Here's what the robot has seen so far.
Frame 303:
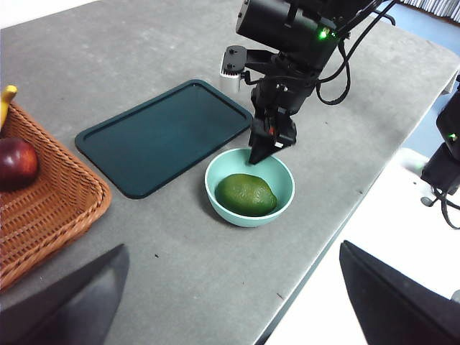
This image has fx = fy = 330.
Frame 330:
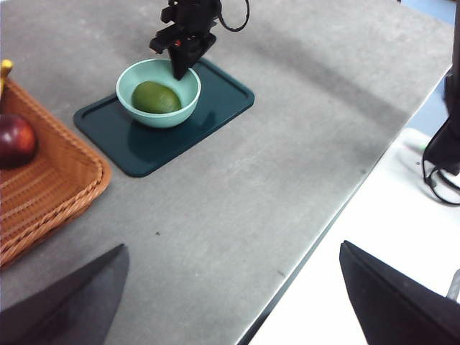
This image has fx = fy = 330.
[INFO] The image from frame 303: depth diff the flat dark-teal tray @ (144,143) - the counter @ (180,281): 13.1cm
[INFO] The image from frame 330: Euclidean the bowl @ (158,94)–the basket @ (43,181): 19.5cm
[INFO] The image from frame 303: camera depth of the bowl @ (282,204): 44.0cm
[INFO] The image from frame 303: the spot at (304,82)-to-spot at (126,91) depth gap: 19.5cm
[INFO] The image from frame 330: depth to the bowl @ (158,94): 48.5cm
